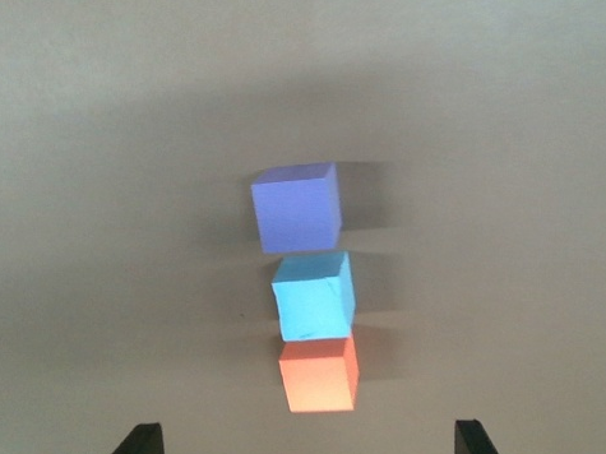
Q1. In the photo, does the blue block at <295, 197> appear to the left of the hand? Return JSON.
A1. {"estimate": true}

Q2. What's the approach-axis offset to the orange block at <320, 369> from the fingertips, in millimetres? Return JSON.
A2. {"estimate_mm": 285}

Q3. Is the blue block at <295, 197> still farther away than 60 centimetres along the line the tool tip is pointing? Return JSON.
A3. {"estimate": false}

